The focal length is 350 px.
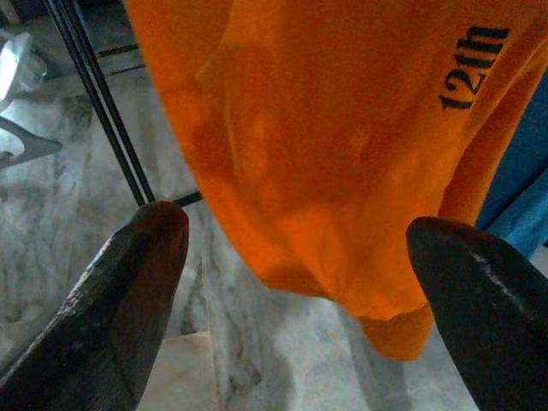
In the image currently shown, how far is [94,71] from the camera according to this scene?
629 millimetres

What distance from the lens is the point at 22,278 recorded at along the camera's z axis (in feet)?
2.46

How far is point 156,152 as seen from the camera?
98.6cm

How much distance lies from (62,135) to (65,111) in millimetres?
106

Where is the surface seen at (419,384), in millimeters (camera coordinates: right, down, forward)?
(271, 340, 662)

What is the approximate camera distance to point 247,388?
64.4cm

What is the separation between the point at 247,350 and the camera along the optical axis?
2.238 ft

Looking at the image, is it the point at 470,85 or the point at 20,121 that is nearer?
the point at 470,85

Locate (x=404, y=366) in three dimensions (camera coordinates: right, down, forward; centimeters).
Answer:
(25.0, 31.3, 67.9)

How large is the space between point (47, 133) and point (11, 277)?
1.458 ft

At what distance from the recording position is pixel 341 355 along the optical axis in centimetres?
68.4

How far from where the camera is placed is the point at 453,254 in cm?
7.9

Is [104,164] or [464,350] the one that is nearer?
[464,350]

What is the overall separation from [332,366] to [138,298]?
0.69 m

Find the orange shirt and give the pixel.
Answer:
(342, 145)

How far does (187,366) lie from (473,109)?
0.67 meters

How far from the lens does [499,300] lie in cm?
6.4

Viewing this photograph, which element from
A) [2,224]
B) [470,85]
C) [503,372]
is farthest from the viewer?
[2,224]
